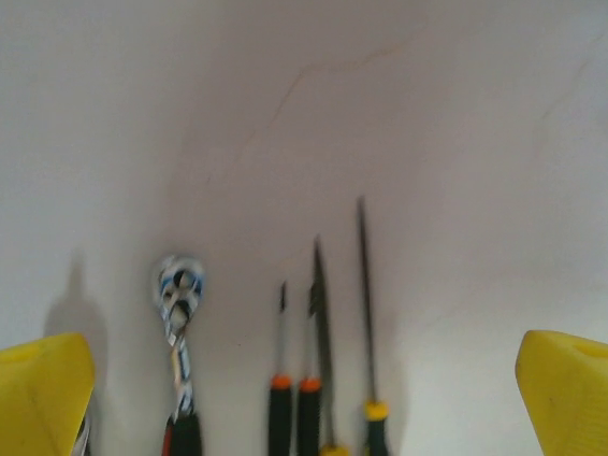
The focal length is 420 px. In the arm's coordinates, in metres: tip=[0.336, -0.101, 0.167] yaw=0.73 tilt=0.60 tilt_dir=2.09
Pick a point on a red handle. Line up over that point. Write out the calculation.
Red handle: at (178, 311)
Going straight down, the gripper lands at: (267, 295)
Gap right in the picture ≈ -0.048 m
Gap up in the picture ≈ -0.007 m
Picture right, in the arm's axes = (cos(yaw), sin(yaw)) = (cos(0.73), sin(0.73)) = (0.745, 0.667)
Picture up, in the arm's axes = (-sin(yaw), cos(yaw)) = (-0.667, 0.745)
Move = gap right × picture right + gap up × picture up = -0.048 × (0.745, 0.667) + (-0.007) × (-0.667, 0.745) = (-0.031, -0.037) m
Goal = tip + move = (0.336, -0.101) + (-0.031, -0.037) = (0.305, -0.138) m
Distance to move = √((-0.031)² + (-0.037)²) = 0.048 m
Already lined up (within 0.02 m)? 0.048 ≥ 0.02, so no
